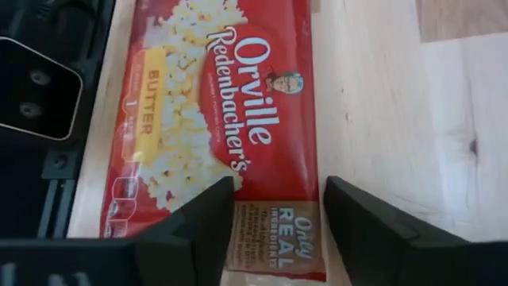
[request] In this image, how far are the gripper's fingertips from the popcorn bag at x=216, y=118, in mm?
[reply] 40mm
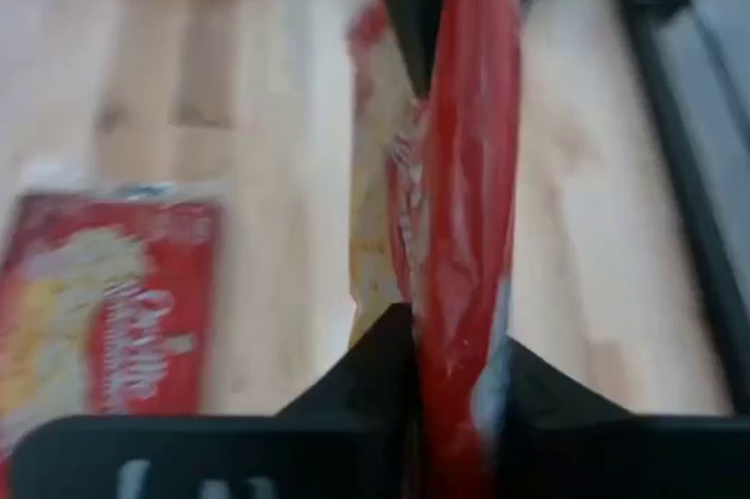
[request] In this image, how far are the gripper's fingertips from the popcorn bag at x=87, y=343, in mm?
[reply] 202mm
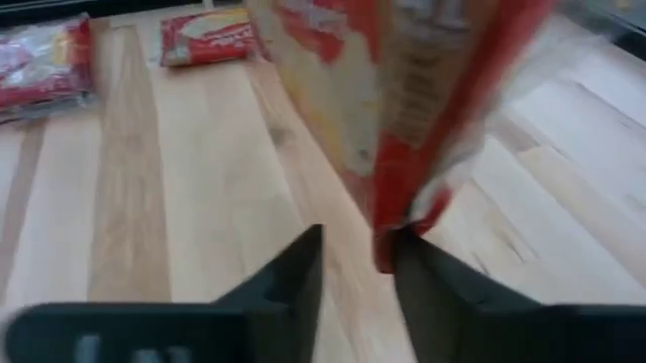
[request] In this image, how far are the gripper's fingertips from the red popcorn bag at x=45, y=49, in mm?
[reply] 387mm
